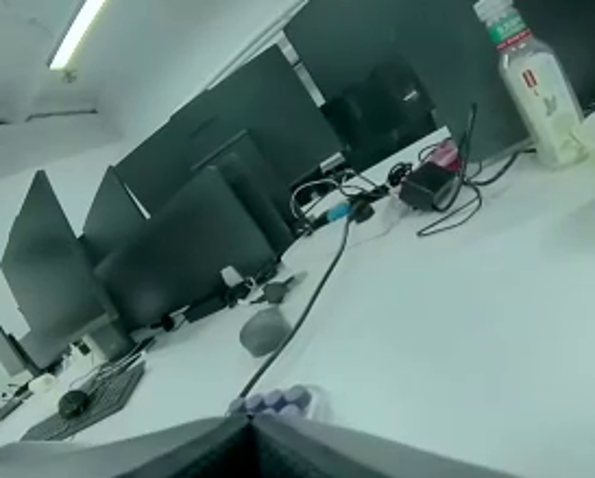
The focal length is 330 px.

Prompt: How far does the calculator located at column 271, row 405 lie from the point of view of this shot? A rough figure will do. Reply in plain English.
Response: 0.22 metres from the camera.

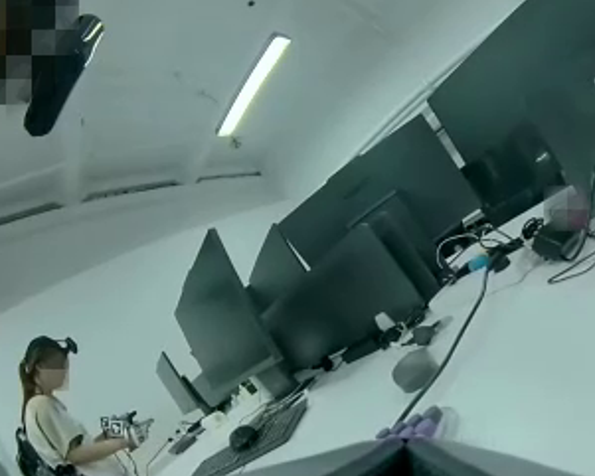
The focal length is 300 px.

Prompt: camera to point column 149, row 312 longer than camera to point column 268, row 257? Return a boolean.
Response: True

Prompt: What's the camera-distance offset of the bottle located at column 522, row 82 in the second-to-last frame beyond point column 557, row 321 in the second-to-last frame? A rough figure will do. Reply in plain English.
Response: Approximately 0.13 metres.

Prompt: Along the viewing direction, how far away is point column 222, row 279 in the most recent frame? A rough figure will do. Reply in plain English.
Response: Depth: 0.69 metres.

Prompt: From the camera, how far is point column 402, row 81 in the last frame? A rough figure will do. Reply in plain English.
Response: Roughly 3.06 metres.

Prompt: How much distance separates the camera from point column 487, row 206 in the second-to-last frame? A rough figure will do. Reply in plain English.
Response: I'd say 0.37 metres.

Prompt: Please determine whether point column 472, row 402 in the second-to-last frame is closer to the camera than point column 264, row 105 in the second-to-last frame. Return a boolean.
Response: True

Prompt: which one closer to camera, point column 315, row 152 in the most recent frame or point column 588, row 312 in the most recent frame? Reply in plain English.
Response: Point column 588, row 312 in the most recent frame is closest.

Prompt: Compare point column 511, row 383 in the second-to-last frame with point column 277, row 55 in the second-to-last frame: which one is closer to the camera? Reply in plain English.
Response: It's point column 511, row 383 in the second-to-last frame.

